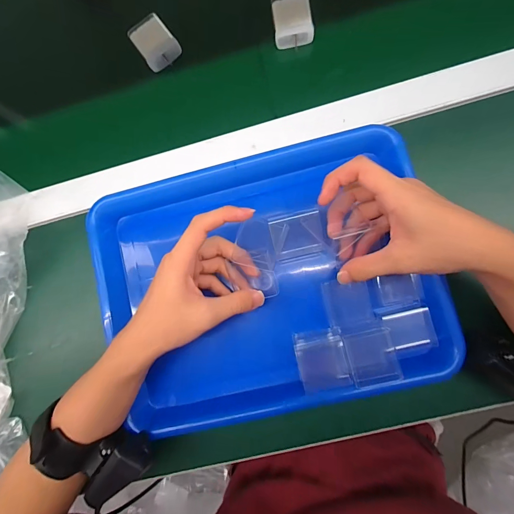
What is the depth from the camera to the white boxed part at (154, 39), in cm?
35.4
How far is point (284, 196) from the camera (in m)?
0.282
